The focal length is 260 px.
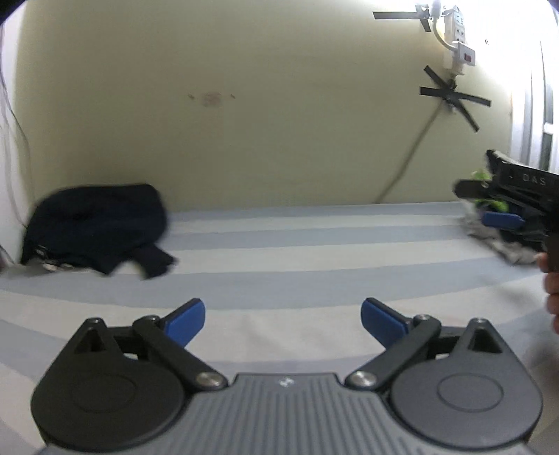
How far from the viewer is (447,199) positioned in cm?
52.7

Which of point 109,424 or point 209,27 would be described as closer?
point 109,424

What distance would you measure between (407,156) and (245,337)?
1.550 feet

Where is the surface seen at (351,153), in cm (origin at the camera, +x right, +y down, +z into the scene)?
(12.7, -17.6, 47.6)

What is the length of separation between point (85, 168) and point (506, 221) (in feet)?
2.42

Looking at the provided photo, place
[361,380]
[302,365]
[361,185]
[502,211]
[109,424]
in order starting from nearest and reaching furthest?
[109,424]
[361,380]
[302,365]
[502,211]
[361,185]

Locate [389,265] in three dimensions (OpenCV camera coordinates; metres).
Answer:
(0.121, 0.023, 0.292)

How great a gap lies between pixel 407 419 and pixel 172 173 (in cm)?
52.4

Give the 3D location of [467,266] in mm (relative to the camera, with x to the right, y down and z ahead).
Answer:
(229, 26, 276)

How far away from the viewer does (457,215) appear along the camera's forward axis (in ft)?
1.45

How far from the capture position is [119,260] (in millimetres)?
306

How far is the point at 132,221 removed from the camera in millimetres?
348

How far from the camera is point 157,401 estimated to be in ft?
0.16

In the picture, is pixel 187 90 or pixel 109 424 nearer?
pixel 109 424

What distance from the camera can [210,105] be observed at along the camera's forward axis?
417mm

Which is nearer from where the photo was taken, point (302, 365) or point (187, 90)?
point (302, 365)

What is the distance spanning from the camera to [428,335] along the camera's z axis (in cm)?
7.9

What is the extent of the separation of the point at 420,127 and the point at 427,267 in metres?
0.34

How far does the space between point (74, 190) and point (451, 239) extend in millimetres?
634

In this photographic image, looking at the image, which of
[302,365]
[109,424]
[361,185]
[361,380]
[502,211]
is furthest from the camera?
[361,185]

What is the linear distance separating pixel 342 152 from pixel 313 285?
31.1 centimetres

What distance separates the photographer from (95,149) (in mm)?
427

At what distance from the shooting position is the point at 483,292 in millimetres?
229
